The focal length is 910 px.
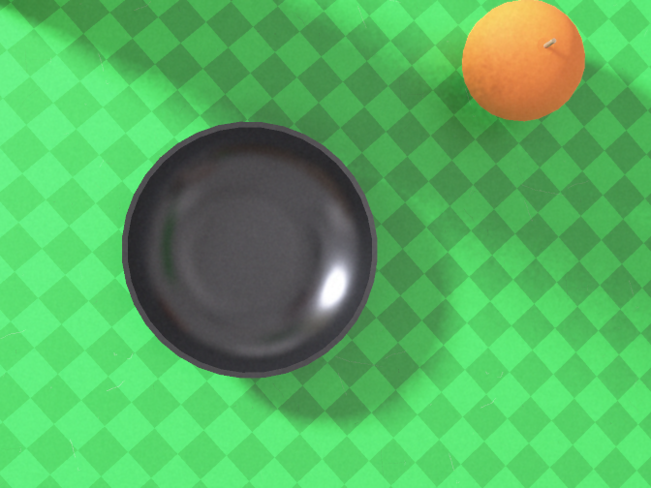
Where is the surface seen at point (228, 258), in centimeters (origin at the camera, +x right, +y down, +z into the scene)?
(-5.4, 0.8, 50.9)

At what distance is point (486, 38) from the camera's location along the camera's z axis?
0.50m

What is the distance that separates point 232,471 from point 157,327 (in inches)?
3.72

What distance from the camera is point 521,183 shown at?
548 millimetres

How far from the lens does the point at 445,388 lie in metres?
0.53

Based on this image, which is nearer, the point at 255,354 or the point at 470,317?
the point at 255,354

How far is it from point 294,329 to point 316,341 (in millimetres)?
16

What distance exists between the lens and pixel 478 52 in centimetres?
50.1

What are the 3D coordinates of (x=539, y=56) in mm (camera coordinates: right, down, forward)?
(113, -99, 489)

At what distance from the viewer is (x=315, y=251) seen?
1.697 feet

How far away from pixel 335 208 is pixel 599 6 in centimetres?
21.0

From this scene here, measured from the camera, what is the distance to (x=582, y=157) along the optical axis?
556mm

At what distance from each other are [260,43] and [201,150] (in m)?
0.08

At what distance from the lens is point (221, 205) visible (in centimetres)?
51.0

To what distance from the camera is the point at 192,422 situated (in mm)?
503

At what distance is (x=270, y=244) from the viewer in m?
0.51

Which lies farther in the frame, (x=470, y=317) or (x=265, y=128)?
(x=470, y=317)

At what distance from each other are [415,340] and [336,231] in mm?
79

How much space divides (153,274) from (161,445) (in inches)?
3.74

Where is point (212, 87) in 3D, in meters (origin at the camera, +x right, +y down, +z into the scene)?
(-0.064, -0.089, 0.517)
